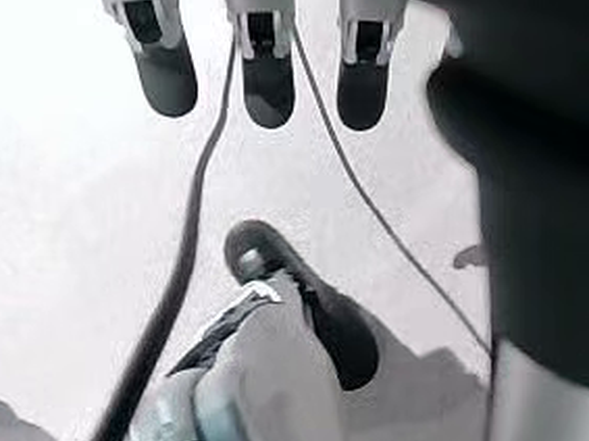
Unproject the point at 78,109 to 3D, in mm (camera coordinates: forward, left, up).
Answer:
(613, 202, 102)

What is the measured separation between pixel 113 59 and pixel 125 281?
0.673 ft

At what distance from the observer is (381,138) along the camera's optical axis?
23.83 inches

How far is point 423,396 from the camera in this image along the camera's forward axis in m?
0.61

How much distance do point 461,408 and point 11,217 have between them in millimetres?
471

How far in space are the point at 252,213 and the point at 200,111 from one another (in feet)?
0.34

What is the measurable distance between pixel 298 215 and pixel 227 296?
0.344 feet

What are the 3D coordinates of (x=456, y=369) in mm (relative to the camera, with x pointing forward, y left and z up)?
(607, -156, -143)

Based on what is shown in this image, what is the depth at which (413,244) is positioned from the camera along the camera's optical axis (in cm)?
60.6

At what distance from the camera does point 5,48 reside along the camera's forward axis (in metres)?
0.61

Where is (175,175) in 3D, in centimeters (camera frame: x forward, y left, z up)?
(61.1, 11.3, 4.2)

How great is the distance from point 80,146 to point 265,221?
0.19 meters

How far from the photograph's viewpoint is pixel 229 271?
614mm

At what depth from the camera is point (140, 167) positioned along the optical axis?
61.2cm

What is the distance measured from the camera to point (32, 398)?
2.055ft

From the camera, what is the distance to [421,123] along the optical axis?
602 mm

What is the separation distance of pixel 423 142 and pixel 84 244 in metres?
0.34

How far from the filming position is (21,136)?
2.025ft
